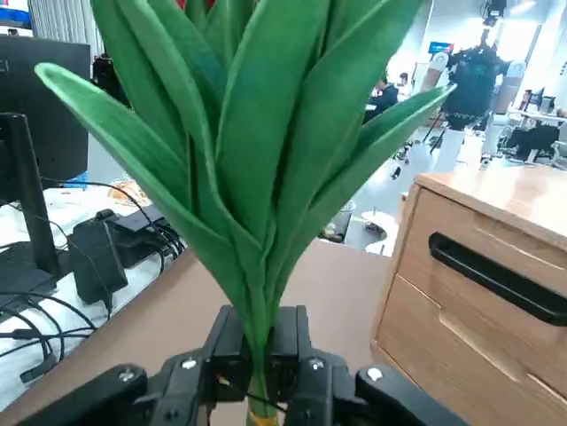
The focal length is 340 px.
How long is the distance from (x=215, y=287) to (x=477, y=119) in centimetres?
197.1

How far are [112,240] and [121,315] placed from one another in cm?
19.7

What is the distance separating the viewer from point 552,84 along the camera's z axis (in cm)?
531.7

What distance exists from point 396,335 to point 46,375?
545mm

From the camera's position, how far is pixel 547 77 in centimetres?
531.9

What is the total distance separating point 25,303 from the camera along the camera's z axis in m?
0.624

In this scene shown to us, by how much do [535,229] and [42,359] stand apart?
0.694 meters

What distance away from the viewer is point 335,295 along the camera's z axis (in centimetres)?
75.4

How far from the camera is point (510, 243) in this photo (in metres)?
0.396

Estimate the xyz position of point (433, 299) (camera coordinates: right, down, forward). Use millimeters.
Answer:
(216, 121, 500)

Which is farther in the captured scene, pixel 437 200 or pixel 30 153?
pixel 30 153

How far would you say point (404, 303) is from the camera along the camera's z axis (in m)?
0.548

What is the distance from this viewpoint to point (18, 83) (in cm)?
64.4

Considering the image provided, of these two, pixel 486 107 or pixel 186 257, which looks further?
pixel 486 107

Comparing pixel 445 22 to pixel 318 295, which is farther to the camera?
pixel 445 22

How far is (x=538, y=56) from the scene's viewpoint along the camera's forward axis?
527.7 cm

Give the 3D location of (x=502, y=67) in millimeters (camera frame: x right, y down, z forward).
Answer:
(1241, -857, 1946)

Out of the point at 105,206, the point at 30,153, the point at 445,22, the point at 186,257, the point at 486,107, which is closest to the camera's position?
the point at 30,153

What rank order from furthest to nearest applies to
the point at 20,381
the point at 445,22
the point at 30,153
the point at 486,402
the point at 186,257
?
the point at 445,22
the point at 186,257
the point at 30,153
the point at 20,381
the point at 486,402

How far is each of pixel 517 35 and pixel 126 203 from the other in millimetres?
6488

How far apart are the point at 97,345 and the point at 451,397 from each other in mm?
557

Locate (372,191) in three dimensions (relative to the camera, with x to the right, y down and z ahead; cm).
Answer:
(85.5, -25.2, 339.8)

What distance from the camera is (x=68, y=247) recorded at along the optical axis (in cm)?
71.4
